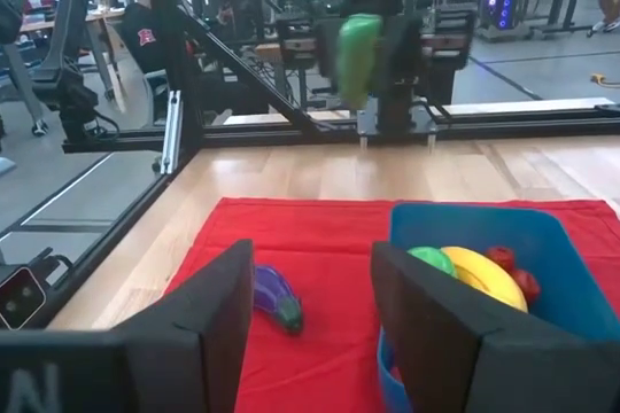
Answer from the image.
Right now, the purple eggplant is 20.3cm from the gripper tips.
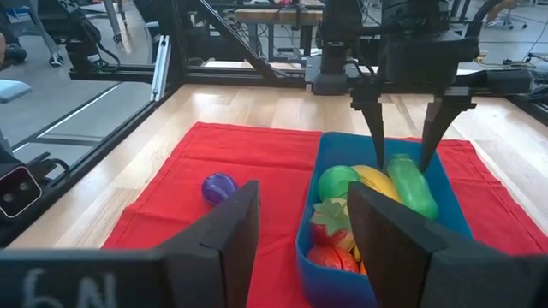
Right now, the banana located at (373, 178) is 21.4cm from the gripper tips.
